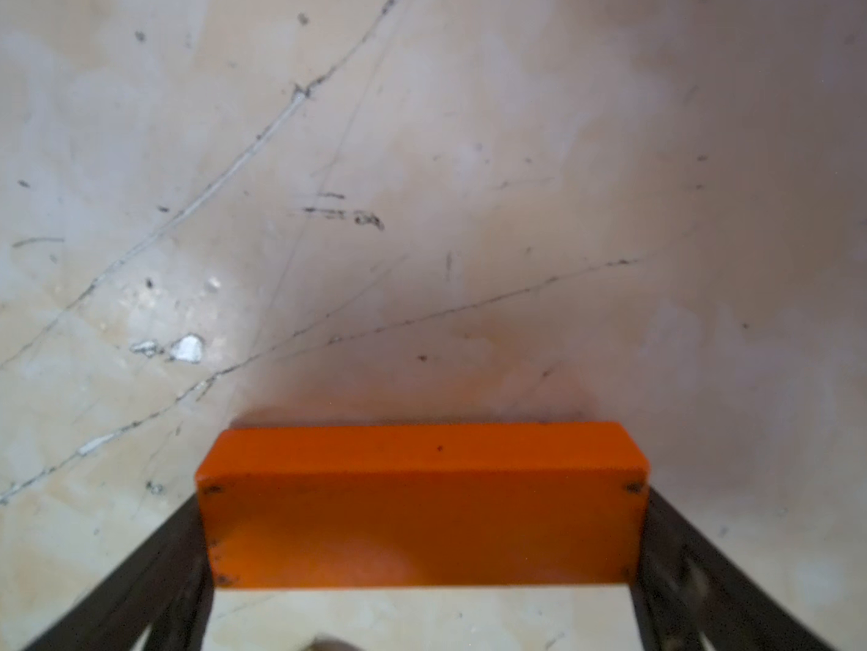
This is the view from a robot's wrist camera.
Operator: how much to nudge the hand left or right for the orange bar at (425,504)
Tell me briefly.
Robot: It comes to 0.4cm right.
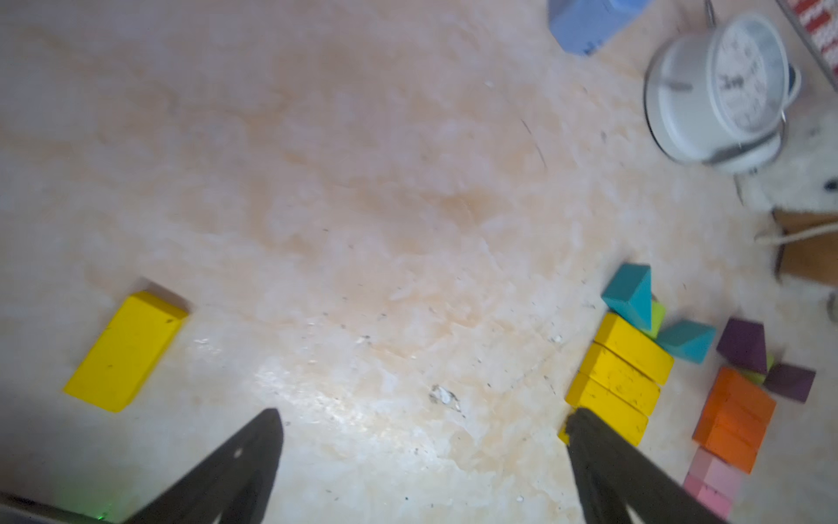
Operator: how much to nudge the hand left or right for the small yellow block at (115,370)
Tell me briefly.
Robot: It comes to 18.1cm left.
